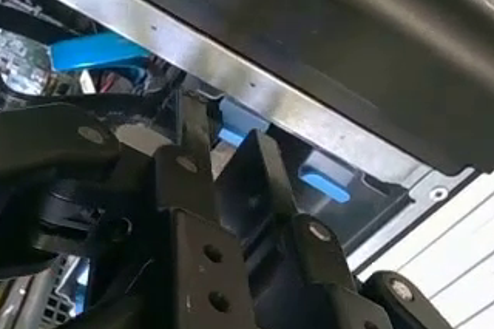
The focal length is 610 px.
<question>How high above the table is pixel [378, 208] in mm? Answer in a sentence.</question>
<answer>It's 149 millimeters up.</answer>
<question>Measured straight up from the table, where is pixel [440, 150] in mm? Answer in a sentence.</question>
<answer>Its height is 158 millimeters.</answer>
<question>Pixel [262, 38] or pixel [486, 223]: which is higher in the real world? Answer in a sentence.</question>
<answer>Pixel [262, 38] is higher.</answer>
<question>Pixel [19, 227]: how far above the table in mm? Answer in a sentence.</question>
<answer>Its height is 215 millimeters.</answer>
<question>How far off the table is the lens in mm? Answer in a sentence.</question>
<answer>It's 288 millimeters up.</answer>
